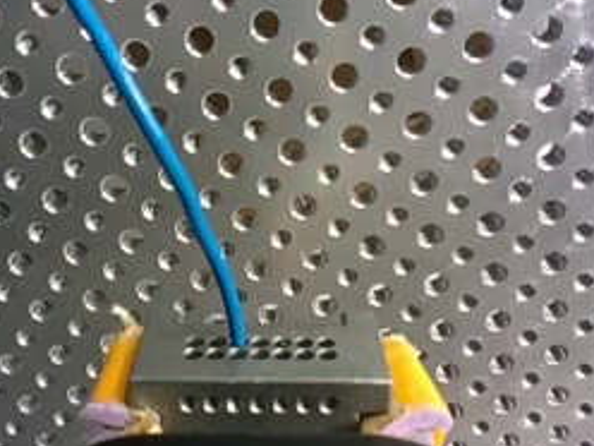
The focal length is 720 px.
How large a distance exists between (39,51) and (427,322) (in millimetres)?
161

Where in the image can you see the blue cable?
(149, 123)

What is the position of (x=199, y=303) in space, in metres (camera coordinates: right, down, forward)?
(-0.035, 0.029, 0.257)

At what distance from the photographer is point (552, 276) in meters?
0.260

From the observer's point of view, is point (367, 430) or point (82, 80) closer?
point (367, 430)

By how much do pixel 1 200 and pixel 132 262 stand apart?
4.8cm

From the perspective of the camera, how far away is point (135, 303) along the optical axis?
0.839 feet

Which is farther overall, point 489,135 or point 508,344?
point 508,344

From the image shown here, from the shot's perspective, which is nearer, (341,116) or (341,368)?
(341,368)

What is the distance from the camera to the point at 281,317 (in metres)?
0.262

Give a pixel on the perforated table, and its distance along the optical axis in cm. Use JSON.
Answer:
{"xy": [532, 183], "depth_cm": 24.3}

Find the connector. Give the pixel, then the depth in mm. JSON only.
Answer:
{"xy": [255, 358], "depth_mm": 118}

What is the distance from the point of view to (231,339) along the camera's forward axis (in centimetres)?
12.0

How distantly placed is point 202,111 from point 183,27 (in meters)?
0.026

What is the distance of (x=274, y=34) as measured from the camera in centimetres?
21.9

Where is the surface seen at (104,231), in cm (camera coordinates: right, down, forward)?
(-6.6, 0.3, 24.2)

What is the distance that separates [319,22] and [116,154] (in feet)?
0.249

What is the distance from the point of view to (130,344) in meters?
0.126

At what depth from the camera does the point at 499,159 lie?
239 mm

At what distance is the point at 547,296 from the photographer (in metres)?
0.263
